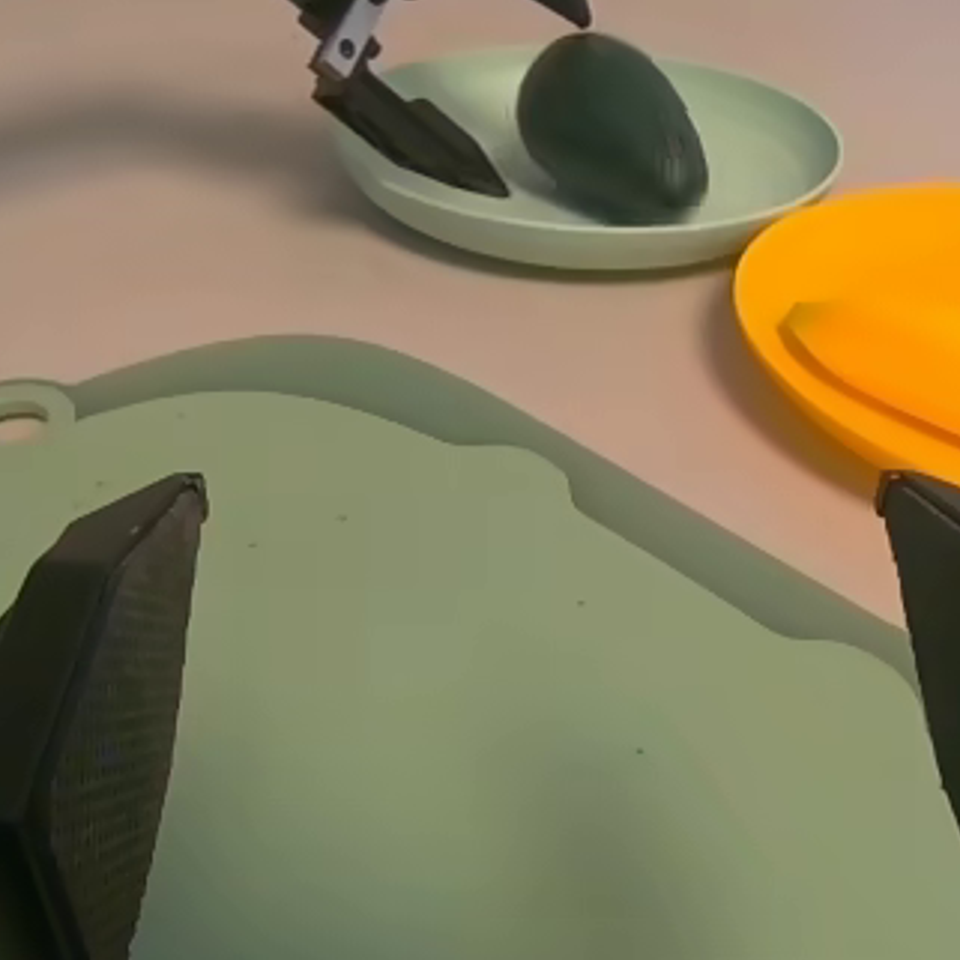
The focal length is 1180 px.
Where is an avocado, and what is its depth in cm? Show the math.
Location: (602, 118)
Opposite edges: (553, 179), (674, 86)
Apparent size = √((674 - 553)² + (179 - 86)²) = 153 px
Physical size ≈ 5.0 cm
Distance from the camera = focal length × physical size / apparent size = 1180 × 5.0 / 153 = 38.6 cm
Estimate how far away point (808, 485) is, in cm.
29.8
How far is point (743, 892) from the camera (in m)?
0.201
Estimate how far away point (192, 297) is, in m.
0.364
